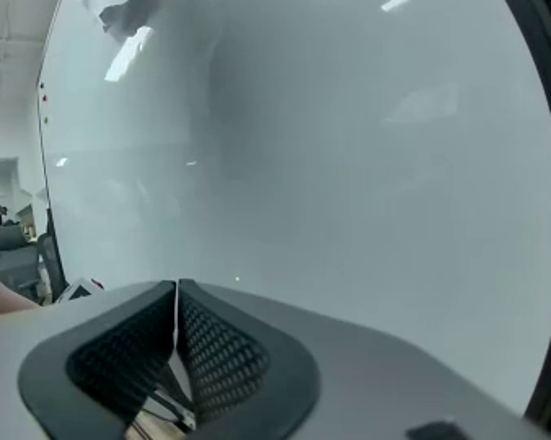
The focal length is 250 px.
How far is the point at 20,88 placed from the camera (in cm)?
160.7

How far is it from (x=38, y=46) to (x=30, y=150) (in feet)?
5.17

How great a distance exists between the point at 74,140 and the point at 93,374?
52.5 centimetres

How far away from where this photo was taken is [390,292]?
0.14 m

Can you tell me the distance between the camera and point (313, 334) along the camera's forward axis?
7.8 centimetres

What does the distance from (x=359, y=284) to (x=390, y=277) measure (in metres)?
0.02

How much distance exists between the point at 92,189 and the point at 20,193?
12.474 feet

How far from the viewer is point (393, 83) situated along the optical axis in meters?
0.11

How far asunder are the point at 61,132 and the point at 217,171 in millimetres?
572

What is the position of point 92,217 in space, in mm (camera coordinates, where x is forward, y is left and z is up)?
(390, 346, -10)

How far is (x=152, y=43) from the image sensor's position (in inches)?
7.21

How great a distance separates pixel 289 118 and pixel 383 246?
89 millimetres

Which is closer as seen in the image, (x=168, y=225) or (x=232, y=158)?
(x=232, y=158)

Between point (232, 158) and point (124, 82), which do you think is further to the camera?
point (124, 82)

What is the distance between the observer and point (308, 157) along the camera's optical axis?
0.15 meters

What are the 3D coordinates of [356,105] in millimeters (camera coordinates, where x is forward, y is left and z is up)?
(124, -45, 57)

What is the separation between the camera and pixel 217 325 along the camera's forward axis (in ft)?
0.27

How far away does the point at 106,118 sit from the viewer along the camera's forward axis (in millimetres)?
269

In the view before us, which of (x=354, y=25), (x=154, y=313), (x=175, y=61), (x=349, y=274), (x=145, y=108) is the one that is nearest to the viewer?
(x=154, y=313)

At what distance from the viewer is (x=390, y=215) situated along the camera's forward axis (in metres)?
0.13

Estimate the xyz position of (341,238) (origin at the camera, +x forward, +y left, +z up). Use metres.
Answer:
(0.150, -0.038, -0.011)

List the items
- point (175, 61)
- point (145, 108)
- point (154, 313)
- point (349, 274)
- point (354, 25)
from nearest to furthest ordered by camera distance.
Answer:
point (154, 313) < point (354, 25) < point (349, 274) < point (175, 61) < point (145, 108)

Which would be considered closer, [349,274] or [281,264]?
[349,274]
